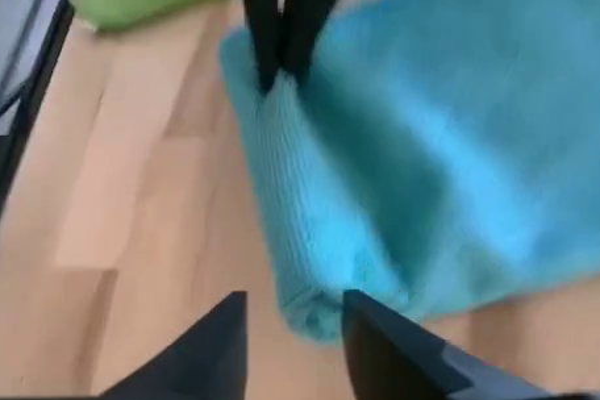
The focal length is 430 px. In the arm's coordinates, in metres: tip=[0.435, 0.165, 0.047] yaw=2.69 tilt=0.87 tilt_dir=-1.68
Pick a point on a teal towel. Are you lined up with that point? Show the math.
Teal towel: at (459, 159)
Where the gripper would land if lowered straight down: (307, 321)
Error right in the image ~ 0.049 m
Error up in the image ~ 0.054 m
Image right, in the arm's axes = (cos(yaw), sin(yaw)) = (cos(2.69), sin(2.69)) = (-0.900, 0.436)
Image up, in the arm's axes = (-sin(yaw), cos(yaw)) = (-0.436, -0.900)
Move = error right * image right + error up * image up = 0.049 * (-0.900, 0.436) + 0.054 * (-0.436, -0.900) = (-0.068, -0.027) m
Goal = tip + move = (0.435, 0.165) + (-0.068, -0.027) = (0.367, 0.138) m
Distance to move = sqrt((-0.068)**2 + (-0.027)**2) = 0.073 m
Lined up (within 0.02 m)? 0.073 >= 0.02, so no
